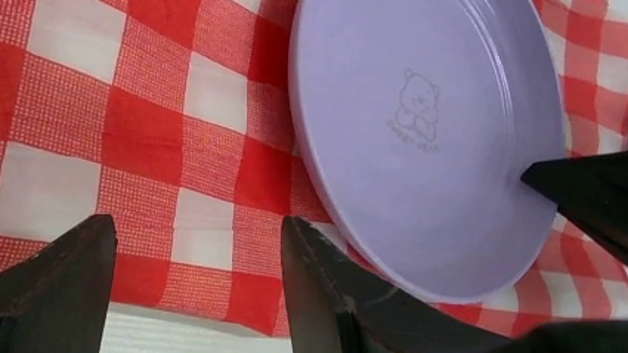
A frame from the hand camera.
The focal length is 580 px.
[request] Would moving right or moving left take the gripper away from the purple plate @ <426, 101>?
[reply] Left.
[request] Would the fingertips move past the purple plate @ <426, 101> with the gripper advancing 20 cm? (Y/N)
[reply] Y.
